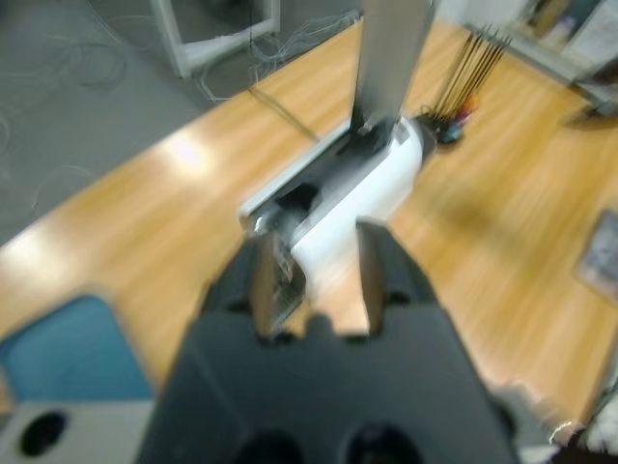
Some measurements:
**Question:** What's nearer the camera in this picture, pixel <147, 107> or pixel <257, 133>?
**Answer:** pixel <257, 133>

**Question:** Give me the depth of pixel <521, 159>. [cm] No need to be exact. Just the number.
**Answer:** 61

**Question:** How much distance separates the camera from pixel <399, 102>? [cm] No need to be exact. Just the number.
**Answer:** 24

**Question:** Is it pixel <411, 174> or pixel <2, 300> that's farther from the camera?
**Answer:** pixel <2, 300>

